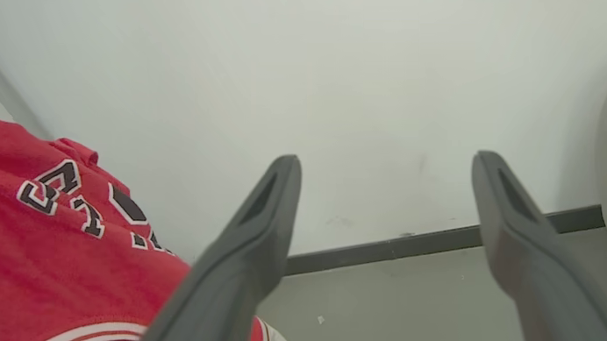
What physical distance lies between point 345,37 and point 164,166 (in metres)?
0.404

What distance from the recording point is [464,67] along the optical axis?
533 millimetres

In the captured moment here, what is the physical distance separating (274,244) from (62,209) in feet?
0.768

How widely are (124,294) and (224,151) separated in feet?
1.484

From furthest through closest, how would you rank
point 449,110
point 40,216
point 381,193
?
point 381,193
point 449,110
point 40,216

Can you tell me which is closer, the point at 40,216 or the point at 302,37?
the point at 40,216

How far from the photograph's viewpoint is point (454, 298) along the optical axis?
66.7 centimetres

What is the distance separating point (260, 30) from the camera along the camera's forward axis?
58.3 centimetres

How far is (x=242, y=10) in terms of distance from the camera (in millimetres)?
573

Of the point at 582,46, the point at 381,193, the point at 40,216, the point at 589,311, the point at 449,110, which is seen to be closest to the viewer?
the point at 589,311

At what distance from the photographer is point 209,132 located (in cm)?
71.4

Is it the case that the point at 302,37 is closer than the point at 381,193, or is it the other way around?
the point at 302,37

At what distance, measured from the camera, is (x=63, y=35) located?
2.210 ft

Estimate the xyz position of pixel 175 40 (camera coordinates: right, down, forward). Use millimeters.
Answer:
(-176, -183, 628)

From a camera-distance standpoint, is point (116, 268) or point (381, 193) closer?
point (116, 268)

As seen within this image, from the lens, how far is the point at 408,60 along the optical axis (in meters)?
0.549

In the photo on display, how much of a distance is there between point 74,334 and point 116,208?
0.283 ft

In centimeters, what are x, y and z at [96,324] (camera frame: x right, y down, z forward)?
(-11.9, 8.9, 27.2)

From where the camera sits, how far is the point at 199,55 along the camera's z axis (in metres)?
0.632

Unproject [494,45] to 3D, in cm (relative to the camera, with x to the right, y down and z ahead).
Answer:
(23.7, -15.6, 50.5)

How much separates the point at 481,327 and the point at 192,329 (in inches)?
25.08

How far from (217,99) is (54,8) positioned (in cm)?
25.7

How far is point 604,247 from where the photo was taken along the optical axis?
607 millimetres
